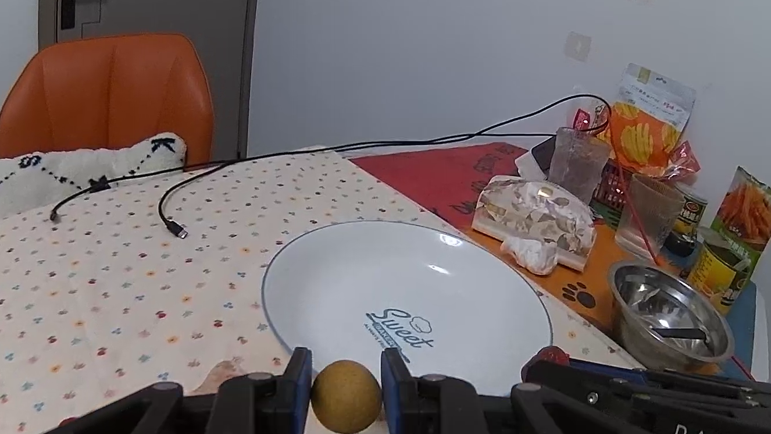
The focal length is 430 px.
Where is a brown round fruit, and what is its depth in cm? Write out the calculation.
Pixel: (345, 390)
Endpoints: (325, 367), (365, 427)
Apparent size = √((365 − 325)² + (427 − 367)²) = 72 px
Physical size ≈ 2.5 cm
Distance from the camera = focal length × physical size / apparent size = 430 × 2.5 / 72 = 14.9 cm
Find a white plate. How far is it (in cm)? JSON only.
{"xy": [351, 290], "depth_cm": 34.4}
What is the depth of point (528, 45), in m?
0.798
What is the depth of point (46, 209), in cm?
40.7
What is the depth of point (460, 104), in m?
0.988
